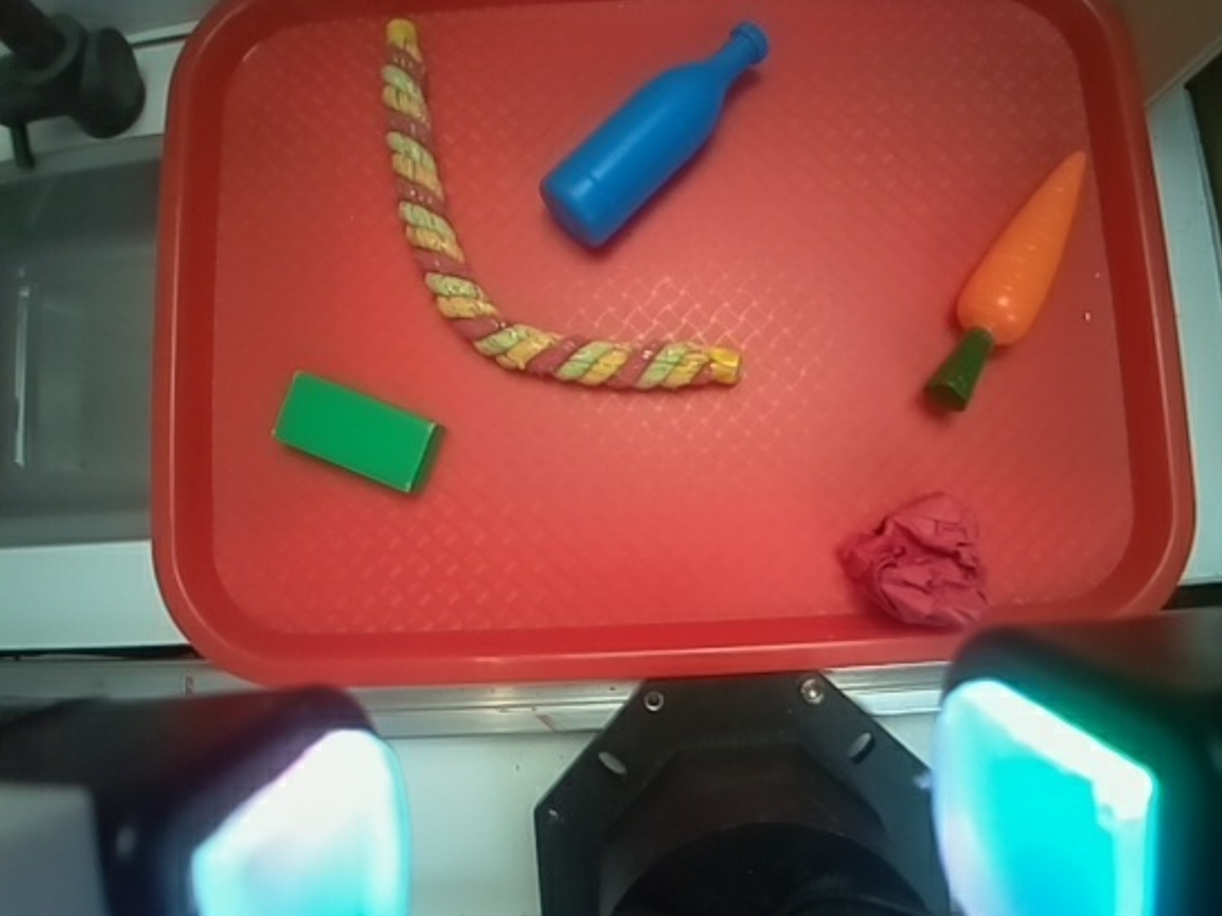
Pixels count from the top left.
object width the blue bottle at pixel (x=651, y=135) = 1.3 inches
